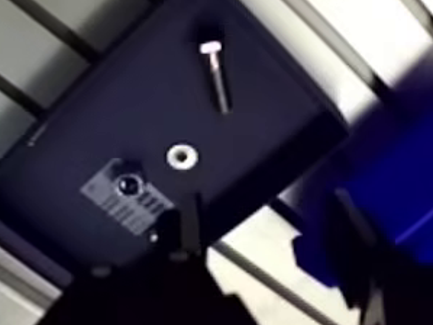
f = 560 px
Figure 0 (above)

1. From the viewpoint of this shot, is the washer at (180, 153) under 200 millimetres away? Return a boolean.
false
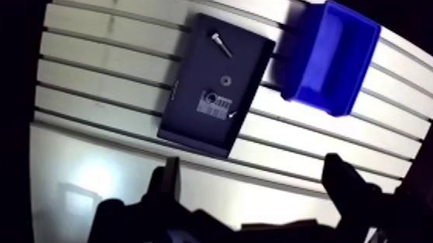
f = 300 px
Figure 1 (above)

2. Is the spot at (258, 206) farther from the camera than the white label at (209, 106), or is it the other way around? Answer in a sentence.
The spot at (258, 206) is the more distant one.
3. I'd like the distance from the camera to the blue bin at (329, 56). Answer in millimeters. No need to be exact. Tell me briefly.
Maybe 476 millimetres.
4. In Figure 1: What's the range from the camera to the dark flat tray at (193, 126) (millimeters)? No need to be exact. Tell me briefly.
Somewhere near 502 millimetres.
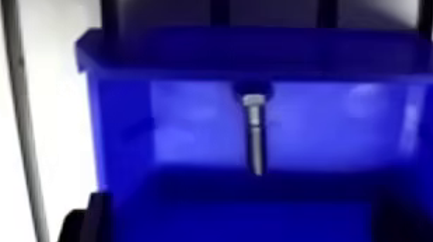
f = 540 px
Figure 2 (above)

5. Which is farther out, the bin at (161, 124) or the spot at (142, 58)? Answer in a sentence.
The bin at (161, 124) sits farther back.
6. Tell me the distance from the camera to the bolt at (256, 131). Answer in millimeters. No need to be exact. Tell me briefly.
Maybe 252 millimetres.
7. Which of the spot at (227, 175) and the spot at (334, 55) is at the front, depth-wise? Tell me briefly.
The spot at (334, 55), I think.
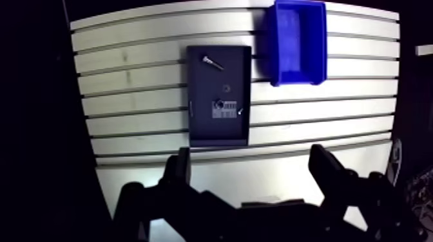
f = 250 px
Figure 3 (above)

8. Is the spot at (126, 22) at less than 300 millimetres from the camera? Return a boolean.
false
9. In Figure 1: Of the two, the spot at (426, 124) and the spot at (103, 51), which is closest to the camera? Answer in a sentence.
The spot at (103, 51) is in front.
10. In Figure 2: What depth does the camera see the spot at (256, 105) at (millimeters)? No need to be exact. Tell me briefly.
Close to 244 millimetres.
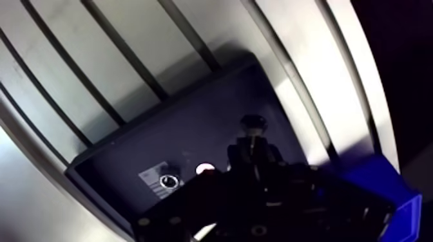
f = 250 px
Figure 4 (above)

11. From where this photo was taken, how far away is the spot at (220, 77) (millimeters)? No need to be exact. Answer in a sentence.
It's about 170 millimetres away.
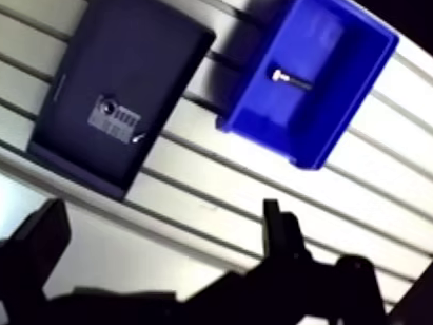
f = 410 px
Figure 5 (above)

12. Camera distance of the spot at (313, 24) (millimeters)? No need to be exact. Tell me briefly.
Depth: 394 millimetres.
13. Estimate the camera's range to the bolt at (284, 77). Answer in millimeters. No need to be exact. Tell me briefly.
Depth: 404 millimetres.
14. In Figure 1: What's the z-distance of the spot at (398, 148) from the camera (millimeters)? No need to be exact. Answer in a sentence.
That's 553 millimetres.
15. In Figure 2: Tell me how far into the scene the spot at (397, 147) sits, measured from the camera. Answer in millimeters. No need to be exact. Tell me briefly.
270 millimetres.
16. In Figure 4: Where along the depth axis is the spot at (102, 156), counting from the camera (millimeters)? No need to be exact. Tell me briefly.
Close to 230 millimetres.
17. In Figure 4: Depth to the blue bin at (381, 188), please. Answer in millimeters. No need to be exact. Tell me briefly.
Around 188 millimetres.
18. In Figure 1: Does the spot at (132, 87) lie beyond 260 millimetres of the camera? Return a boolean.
true
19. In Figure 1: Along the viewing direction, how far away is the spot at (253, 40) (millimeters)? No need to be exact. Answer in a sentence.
The camera is 456 millimetres from the spot at (253, 40).
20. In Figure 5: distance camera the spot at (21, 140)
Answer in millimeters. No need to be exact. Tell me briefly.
440 millimetres, roughly.
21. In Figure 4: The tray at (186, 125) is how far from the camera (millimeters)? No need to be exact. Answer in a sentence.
It's 210 millimetres away.
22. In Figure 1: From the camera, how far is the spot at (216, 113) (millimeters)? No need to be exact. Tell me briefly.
Close to 495 millimetres.
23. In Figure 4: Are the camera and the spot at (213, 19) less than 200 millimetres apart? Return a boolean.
true
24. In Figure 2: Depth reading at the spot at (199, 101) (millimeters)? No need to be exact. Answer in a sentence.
The spot at (199, 101) sits about 259 millimetres away.
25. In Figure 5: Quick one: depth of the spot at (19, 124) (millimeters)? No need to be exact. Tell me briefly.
About 432 millimetres.
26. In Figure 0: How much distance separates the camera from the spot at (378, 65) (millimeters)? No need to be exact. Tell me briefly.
Close to 320 millimetres.
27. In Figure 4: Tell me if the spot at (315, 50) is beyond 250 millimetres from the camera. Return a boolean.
false
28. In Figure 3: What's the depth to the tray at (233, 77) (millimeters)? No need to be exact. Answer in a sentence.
The camera is 499 millimetres from the tray at (233, 77).
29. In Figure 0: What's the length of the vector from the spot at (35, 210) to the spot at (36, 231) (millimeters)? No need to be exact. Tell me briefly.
Estimated: 16 millimetres.
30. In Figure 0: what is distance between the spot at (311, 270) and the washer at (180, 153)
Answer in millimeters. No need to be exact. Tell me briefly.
approx 106 millimetres
